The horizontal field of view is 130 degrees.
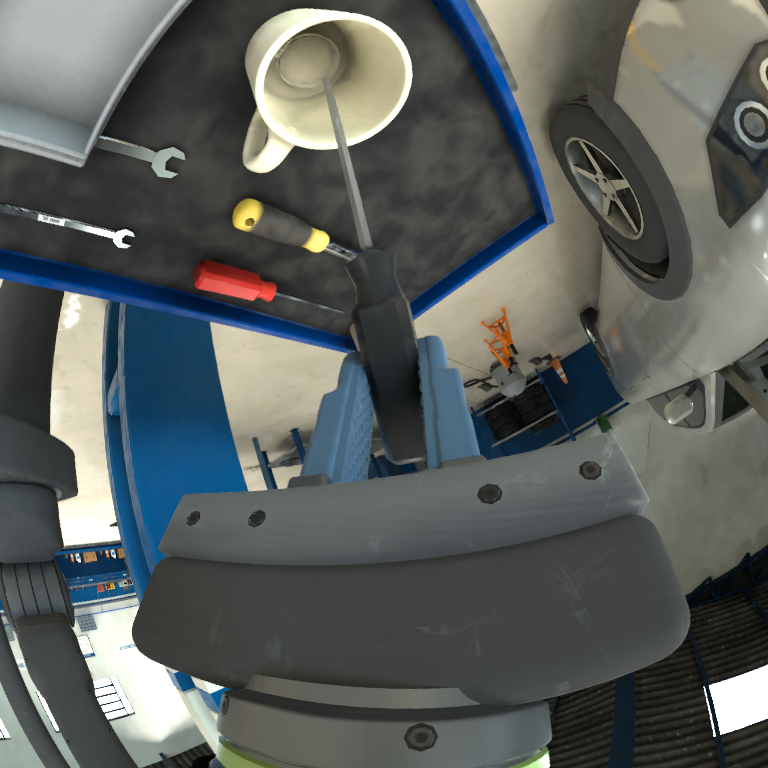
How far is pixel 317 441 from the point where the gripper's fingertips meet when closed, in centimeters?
6.2

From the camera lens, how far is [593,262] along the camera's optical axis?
7.872 feet

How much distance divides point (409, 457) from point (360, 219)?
0.342ft

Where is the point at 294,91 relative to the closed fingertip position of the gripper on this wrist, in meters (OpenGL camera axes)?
(-0.069, 0.198, -0.018)

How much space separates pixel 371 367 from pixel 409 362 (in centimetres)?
1.5

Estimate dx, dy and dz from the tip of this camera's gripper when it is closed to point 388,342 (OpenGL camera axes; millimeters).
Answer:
(-4, 6, 21)

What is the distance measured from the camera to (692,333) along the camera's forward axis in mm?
937

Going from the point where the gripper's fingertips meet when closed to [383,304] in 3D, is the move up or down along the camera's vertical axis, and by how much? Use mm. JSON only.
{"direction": "up", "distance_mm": 21}

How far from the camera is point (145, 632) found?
4.5 centimetres

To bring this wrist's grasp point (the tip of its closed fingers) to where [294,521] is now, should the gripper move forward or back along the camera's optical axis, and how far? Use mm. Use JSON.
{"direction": "back", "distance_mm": 88}

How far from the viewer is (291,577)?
54 mm

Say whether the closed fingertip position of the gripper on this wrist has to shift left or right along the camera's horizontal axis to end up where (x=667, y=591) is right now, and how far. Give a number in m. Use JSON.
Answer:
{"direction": "right", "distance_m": 0.038}

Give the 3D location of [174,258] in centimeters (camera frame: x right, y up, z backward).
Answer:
(-19.8, 11.9, -26.3)

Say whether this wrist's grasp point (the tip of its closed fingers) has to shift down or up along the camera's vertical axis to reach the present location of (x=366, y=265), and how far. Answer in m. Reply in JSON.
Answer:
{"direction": "up", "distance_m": 0.037}

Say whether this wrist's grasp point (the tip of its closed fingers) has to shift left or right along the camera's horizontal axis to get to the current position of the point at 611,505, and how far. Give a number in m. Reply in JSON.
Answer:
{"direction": "right", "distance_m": 0.035}

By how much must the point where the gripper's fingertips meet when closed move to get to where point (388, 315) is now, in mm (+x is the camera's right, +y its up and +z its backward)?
(-4, 17, 23)

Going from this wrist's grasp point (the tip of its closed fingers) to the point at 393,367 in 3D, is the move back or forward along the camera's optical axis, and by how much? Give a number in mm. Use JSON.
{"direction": "back", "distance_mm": 19}

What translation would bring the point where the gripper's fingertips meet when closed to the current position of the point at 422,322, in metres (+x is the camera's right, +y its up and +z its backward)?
(0.256, 0.407, -2.110)

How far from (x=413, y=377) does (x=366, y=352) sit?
0.021m

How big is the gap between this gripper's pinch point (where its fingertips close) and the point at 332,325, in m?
0.352
